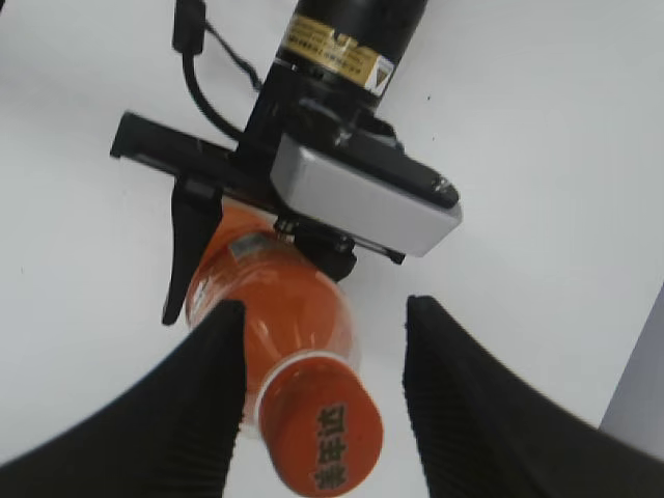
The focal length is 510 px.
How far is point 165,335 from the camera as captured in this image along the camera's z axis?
34.3 cm

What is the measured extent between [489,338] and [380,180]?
0.967 ft

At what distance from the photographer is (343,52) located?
0.696 feet

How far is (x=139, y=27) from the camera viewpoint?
12.54 inches

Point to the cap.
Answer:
[321,424]

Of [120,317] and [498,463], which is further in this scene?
[120,317]

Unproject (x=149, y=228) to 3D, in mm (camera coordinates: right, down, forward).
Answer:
(-121, -1, 334)

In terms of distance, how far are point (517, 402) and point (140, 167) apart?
30.1 cm

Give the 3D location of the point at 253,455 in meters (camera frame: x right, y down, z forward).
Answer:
(-0.058, 0.161, 0.367)

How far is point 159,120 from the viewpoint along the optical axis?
1.077 ft

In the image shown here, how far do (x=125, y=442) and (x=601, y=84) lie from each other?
46.3 centimetres

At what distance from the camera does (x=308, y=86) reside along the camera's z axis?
8.42 inches

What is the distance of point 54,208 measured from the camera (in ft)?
1.04

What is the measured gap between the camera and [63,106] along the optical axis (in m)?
0.31

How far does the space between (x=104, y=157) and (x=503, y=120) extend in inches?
11.55

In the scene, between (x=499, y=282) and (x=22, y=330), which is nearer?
(x=22, y=330)

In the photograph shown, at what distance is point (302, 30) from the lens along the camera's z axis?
218 millimetres

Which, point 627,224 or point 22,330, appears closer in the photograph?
point 22,330
